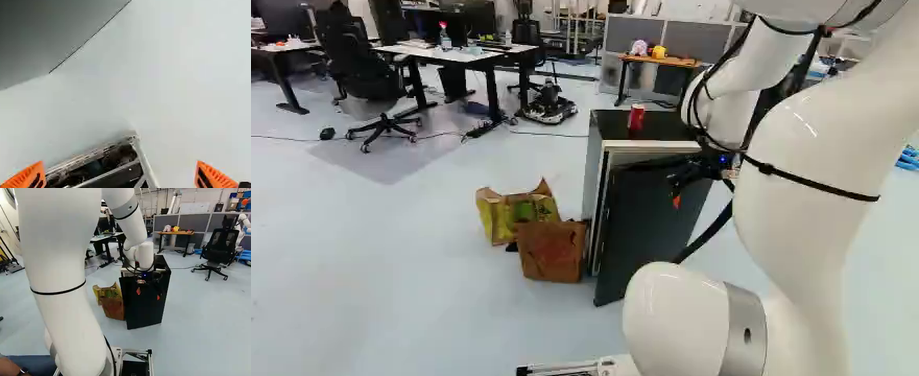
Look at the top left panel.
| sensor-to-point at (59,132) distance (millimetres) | 902 |
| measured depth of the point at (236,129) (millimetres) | 996 |
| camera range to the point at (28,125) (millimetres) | 882 |
